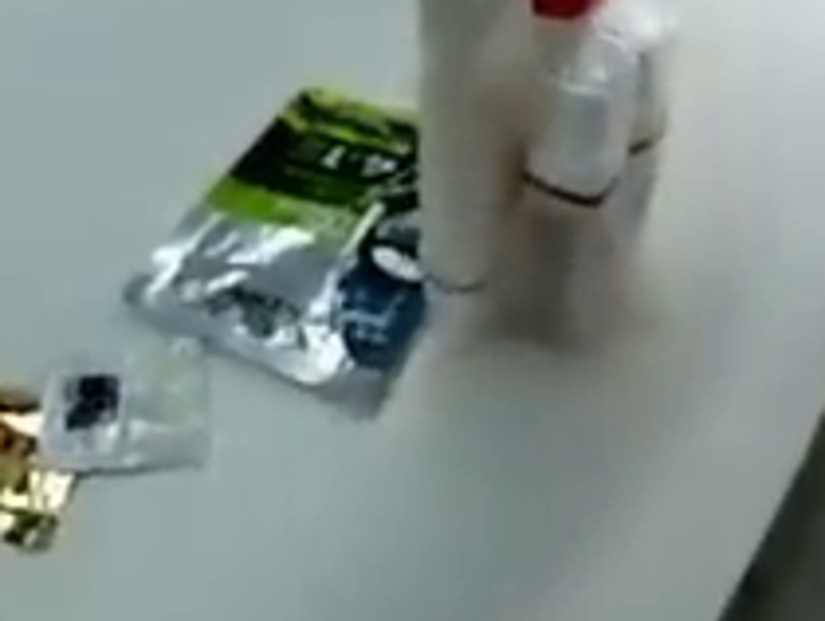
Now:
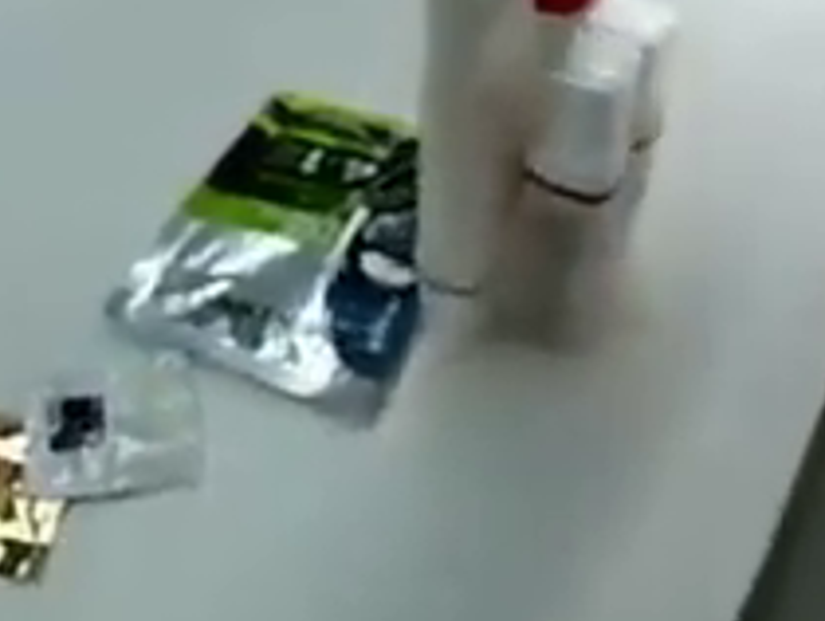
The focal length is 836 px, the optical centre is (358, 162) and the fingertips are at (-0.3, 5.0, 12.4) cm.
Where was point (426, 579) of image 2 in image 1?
[417, 566]
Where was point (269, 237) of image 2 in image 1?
[286, 229]
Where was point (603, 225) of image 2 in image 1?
[603, 227]
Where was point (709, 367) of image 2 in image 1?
[718, 368]
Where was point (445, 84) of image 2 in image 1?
[443, 86]
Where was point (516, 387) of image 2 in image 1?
[520, 384]
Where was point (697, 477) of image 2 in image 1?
[694, 476]
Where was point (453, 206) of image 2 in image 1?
[454, 205]
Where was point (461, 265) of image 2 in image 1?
[463, 262]
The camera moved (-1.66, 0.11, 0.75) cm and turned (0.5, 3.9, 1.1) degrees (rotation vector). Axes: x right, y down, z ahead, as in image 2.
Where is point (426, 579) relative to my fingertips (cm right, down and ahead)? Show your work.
Same point in image 1: (417, 566)
Lens distortion: significant, but it mostly cancels in the depth
With the camera's turn undone = (417, 566) rotated by (-0.5, -3.9, -1.1) degrees = (368, 573)
Shift in x = 368 − 426 = -58 px
Pixels from centre = 368 − 358 = 10 px
Depth = (focal length × move right − pixels from centre × move ahead) ÷ shift = (836 × (-1.66) − 10 × 0.75) ÷ (-58) = (-1387.76 − 7.5) ÷ (-58) = -1395.26 ÷ (-58) = 24.1 cm
Right of the camera ≈ 2.1 cm
Down from the camera ≈ 13.2 cm
Offset = (right, down, depth) − fingertips = (2.1, 13.2, 24.1) − (-0.3, 5.0, 12.4) = (2.4, 8.2, 11.7) cm
Would closing now pinch that exact spot? no
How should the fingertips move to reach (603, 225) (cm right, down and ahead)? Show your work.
Same point in image 1: (603, 227)
Lens distortion: small
With the camera's turn undone = (603, 227) rotated by (-0.5, -3.9, -1.1) degrees = (544, 229)
Shift in x = 544 − 603 = -59 px
Pixels from centre = 544 − 358 = 186 px
Depth = (focal length × move right − pixels from centre × move ahead) ÷ shift = (836 × (-1.66) − 186 × 0.75) ÷ (-59) = (-1387.76 − 139.5) ÷ (-59) = -1527.26 ÷ (-59) = 25.9 cm
Right of the camera ≈ 7.8 cm
Down from the camera ≈ 2.0 cm
Offset = (right, down, depth) − fingertips = (7.8, 2.0, 25.9) − (-0.3, 5.0, 12.4) = (8.1, -3.0, 13.5) cm
Would closing now pinch that exact spot? no
